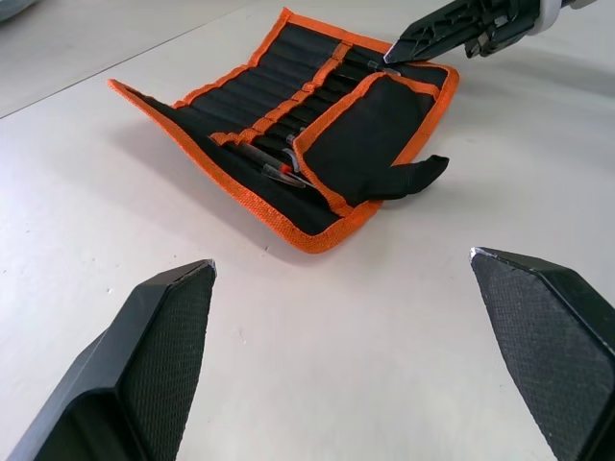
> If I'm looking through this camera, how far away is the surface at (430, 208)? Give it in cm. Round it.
Somewhere near 21 cm.
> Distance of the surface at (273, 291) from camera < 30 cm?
Yes
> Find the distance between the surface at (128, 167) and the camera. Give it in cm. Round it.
23 cm, roughly.
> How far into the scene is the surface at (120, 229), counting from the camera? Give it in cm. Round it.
It's about 20 cm away.
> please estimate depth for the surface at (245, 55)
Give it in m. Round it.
Looks like 0.32 m.
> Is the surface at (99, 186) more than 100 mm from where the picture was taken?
Yes
